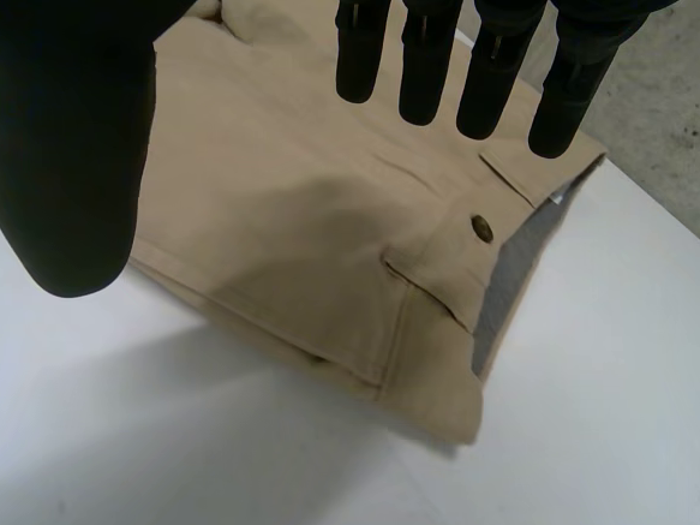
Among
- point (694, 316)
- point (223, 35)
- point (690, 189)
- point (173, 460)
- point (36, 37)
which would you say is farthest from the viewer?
point (690, 189)

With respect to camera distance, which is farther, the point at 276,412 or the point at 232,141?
the point at 232,141

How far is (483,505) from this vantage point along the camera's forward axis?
7.09 inches

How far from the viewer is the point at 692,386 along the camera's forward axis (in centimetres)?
30.5

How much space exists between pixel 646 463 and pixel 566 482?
0.06 metres

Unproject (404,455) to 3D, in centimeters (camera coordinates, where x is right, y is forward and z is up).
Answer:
(2.0, 17.6, -7.2)

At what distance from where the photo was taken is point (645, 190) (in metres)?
0.57

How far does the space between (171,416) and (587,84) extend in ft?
0.49

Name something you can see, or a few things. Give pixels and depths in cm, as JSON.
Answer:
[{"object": "dark button", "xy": [482, 230], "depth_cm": 27.9}, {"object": "waistband", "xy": [303, 219], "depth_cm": 21.2}]

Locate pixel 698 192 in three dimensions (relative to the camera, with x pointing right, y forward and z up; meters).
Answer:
(0.399, 0.541, 0.080)

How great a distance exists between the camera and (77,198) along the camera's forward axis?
0.07 metres

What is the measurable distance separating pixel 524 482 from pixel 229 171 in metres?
0.18

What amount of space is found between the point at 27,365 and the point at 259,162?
0.13m

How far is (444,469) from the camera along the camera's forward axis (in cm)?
18.1

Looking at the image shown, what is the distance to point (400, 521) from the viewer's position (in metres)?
0.16

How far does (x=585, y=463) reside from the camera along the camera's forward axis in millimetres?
219

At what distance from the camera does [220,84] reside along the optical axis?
258mm

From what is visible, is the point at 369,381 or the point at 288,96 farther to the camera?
the point at 288,96
